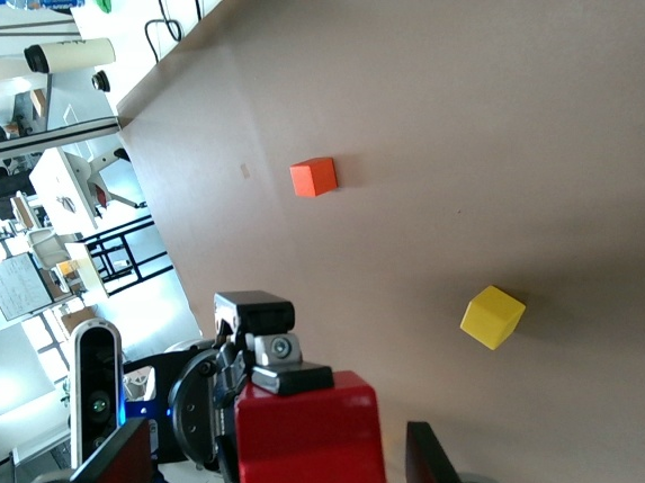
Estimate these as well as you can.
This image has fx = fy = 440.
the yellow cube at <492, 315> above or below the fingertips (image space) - above
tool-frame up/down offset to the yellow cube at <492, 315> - down by 3.3cm
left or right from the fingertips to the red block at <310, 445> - right
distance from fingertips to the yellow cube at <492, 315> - 41.9cm
